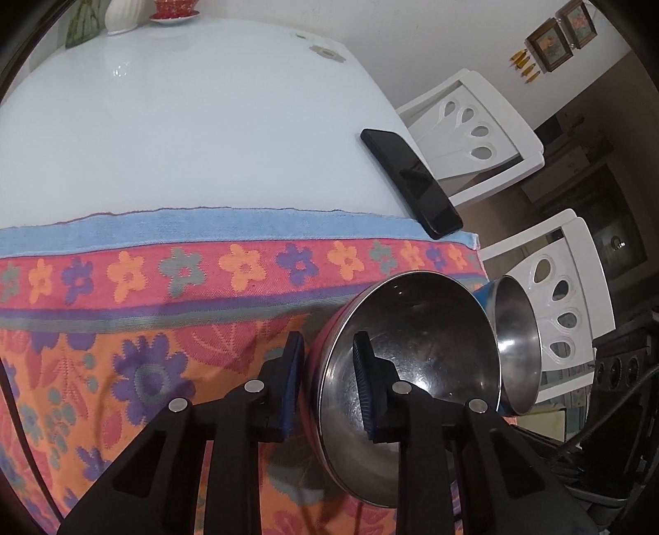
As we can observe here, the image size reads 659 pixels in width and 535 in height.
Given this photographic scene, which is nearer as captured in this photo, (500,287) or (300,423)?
(300,423)

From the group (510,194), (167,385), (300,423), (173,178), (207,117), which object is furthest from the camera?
(510,194)

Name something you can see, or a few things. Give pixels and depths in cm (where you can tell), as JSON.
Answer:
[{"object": "saucer", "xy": [174, 20]}, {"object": "blue bowl", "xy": [516, 345], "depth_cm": 18.7}, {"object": "glossy white worktop", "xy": [185, 123], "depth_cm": 17.7}, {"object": "white vase", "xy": [122, 16]}, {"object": "red bowl", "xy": [412, 370], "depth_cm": 14.6}, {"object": "black phone", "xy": [409, 181], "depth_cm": 26.2}]

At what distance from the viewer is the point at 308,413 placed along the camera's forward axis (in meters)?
0.09

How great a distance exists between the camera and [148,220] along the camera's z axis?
0.435 ft

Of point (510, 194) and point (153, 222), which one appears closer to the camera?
point (153, 222)

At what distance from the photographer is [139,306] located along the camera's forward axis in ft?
0.37

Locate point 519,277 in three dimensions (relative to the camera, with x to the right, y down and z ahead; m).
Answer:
(0.407, 0.006, 0.420)

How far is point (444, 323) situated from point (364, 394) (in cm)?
8.5

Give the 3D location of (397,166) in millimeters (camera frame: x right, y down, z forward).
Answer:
(82, -125, 265)

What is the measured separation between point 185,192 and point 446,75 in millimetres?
913

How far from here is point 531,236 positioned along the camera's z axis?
15.71 inches

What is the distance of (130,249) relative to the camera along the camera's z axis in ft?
0.40

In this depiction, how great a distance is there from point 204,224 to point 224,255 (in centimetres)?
2.7

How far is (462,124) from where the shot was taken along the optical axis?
0.48 metres

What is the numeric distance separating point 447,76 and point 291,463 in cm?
102.3

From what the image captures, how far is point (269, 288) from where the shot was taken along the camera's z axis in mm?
152

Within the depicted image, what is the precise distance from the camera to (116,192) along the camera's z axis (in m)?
0.13
